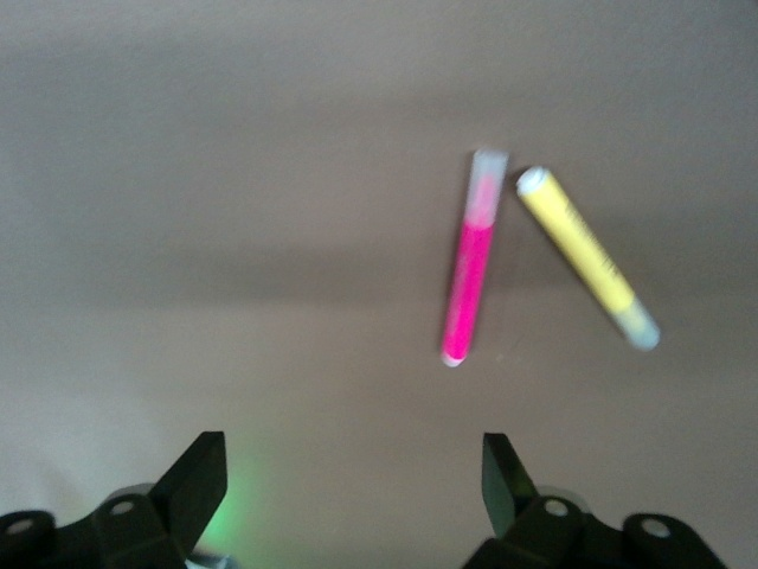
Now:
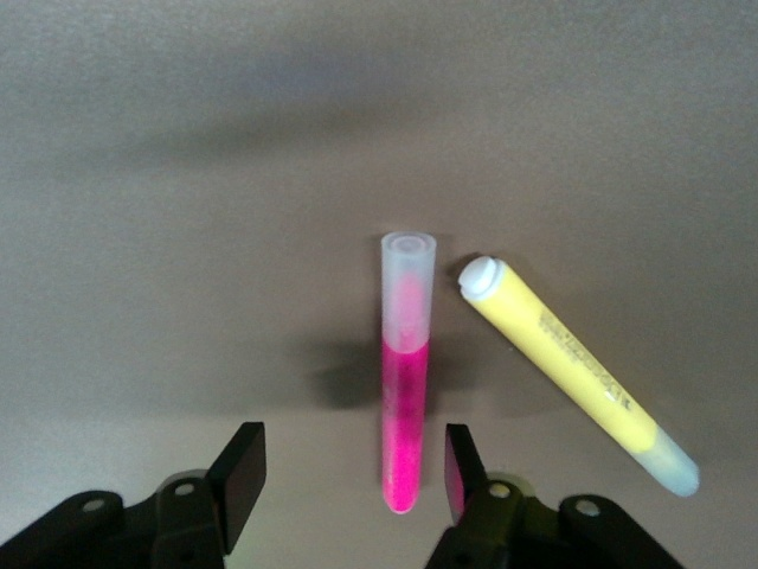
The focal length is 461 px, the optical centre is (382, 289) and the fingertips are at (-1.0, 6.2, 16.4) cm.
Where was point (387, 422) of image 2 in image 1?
[458, 285]
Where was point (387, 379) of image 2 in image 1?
[463, 250]
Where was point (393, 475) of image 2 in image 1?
[455, 328]
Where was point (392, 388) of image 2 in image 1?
[466, 257]
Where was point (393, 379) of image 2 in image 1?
[468, 249]
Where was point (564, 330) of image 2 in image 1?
[579, 217]
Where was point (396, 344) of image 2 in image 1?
[473, 222]
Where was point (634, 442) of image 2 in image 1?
[614, 305]
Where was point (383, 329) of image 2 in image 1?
[466, 213]
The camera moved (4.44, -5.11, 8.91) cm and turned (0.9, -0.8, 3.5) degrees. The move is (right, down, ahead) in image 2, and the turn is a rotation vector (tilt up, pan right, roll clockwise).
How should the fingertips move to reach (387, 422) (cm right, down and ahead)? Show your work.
In image 1: (458, 285)
Lens distortion: small
With the camera's turn undone = (458, 285) rotated by (-0.9, 0.8, -3.5) degrees = (464, 287)
Shift in y = 287 - 422 = -135 px
Pixels from centre = 287 - 289 = -2 px
Depth = (focal length * move down - pixels from centre * move ahead) / shift = (461 * (-5.11) - (-2) * 8.91) / (-135) = (-2355.71 - (-17.82)) / (-135) = -2337.89 / (-135) = 17.3 cm
Right of the camera = (x - centre x) * depth / focal length = (387 - 382) * 17.3 / 461 = 0.2 cm
Down from the camera = (y - centre y) * depth / focal length = (422 - 289) * 17.3 / 461 = 5.0 cm
Offset = (right, down, depth) - fingertips = (0.2, 5.0, 17.3) - (-1.0, 6.2, 16.4) = (1.2, -1.2, 0.9) cm
Between the fingers? maybe
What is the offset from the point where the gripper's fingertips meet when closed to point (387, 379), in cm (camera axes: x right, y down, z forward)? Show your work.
In image 1: (463, 250)
Lens distortion: small
With the camera's turn undone = (463, 250) rotated by (-0.9, 0.8, -3.5) degrees = (467, 252)
Shift in y = 252 - 379 = -127 px
Pixels from centre = 252 - 289 = -37 px
Depth = (focal length * move down - pixels from centre * move ahead) / shift = (461 * (-5.11) - (-37) * 8.91) / (-127) = (-2355.71 - (-329.67)) / (-127) = -2026.04 / (-127) = 16.0 cm
Right of the camera = (x - centre x) * depth / focal length = (387 - 382) * 16.0 / 461 = 0.2 cm
Down from the camera = (y - centre y) * depth / focal length = (379 - 289) * 16.0 / 461 = 3.1 cm
Offset = (right, down, depth) - fingertips = (0.2, 3.1, 16.0) - (-1.0, 6.2, 16.4) = (1.2, -3.1, -0.4) cm
Between the fingers? no
